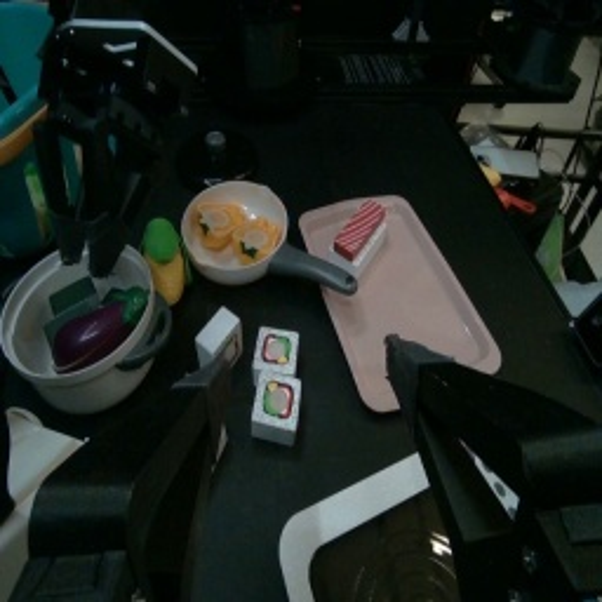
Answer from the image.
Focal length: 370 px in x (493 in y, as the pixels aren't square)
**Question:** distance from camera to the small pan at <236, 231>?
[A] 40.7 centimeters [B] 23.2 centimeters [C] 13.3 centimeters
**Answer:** A

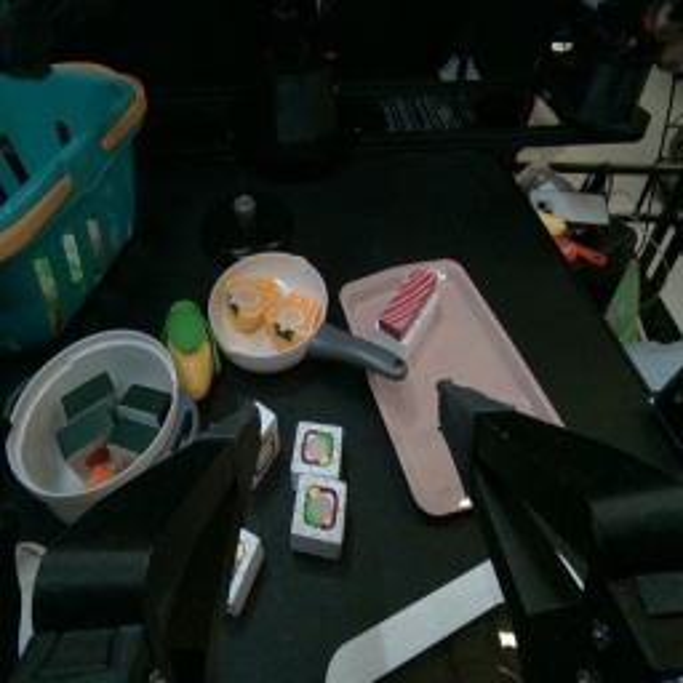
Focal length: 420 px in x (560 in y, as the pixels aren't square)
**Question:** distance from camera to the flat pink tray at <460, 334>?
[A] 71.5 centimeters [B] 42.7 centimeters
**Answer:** B

